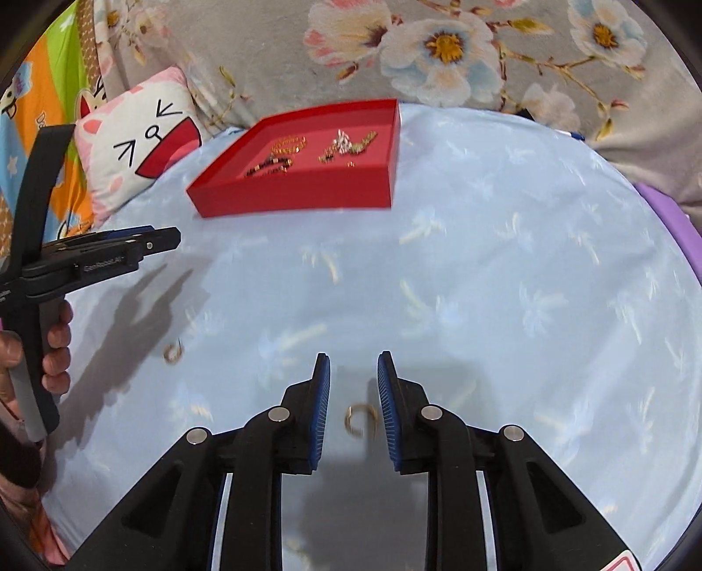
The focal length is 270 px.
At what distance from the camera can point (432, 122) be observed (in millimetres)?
342

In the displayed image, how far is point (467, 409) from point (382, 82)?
1.797 ft

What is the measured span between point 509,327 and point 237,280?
21.3cm

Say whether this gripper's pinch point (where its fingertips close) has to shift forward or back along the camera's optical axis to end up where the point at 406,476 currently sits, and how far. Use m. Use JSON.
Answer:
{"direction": "back", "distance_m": 0.018}

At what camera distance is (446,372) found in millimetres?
144

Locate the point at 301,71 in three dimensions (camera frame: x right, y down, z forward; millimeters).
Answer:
(-105, -461, 410)

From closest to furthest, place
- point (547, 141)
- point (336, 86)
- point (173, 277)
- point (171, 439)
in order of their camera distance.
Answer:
point (171, 439), point (173, 277), point (547, 141), point (336, 86)

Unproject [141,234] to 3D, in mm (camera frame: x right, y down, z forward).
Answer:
(-154, -45, 150)

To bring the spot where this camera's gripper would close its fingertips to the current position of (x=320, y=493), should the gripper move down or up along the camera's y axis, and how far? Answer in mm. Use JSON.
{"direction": "down", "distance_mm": 63}

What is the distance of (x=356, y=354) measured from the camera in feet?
0.526

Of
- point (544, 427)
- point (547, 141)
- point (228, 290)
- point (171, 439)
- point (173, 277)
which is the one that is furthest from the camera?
point (547, 141)

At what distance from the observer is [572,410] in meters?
0.110

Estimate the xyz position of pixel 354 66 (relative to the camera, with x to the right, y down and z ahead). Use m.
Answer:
(0.003, -0.439, 0.382)

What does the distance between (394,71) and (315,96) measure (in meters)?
0.183

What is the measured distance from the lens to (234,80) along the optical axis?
43.8 cm

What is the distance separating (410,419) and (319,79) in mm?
599

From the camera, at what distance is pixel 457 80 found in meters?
0.350

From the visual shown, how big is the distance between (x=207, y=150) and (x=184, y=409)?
1.836 ft

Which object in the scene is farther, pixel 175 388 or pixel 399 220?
pixel 399 220

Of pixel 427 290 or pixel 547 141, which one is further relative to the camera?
pixel 547 141

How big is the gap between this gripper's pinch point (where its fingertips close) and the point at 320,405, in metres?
0.044

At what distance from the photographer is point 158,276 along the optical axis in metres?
0.241

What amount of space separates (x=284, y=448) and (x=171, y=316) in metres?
0.196

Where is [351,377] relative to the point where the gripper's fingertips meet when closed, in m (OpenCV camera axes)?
(-0.002, 0.011, 0.022)

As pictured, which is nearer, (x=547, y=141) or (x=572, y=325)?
(x=572, y=325)

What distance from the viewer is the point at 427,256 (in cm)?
20.5

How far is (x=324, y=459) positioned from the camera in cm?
12.2
